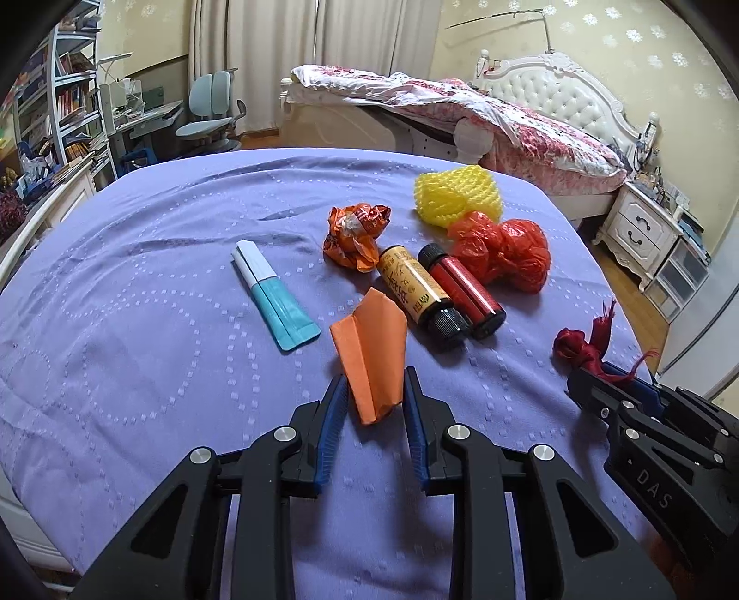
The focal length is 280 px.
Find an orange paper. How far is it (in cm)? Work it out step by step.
Pixel: (370, 338)
Endpoints: (342, 365), (405, 344)
Span in the image = √((405 - 342)² + (365 - 344)²) = 66 px
Physical span ≈ 2.9 cm
Distance from the camera = focal length · physical span / span in the image = 280 · 2.9 / 66 = 12.3 cm
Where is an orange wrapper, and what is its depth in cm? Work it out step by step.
Pixel: (350, 244)
Endpoints: (346, 266), (363, 203)
Span in the image = √((363 - 346)² + (266 - 203)²) = 65 px
Physical span ≈ 4.1 cm
Distance from the camera = focal length · physical span / span in the image = 280 · 4.1 / 65 = 17.7 cm
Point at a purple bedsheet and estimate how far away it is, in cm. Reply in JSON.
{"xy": [139, 353], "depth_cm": 12.7}
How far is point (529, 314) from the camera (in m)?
0.174
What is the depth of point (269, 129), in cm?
221.0
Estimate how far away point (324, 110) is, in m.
1.124
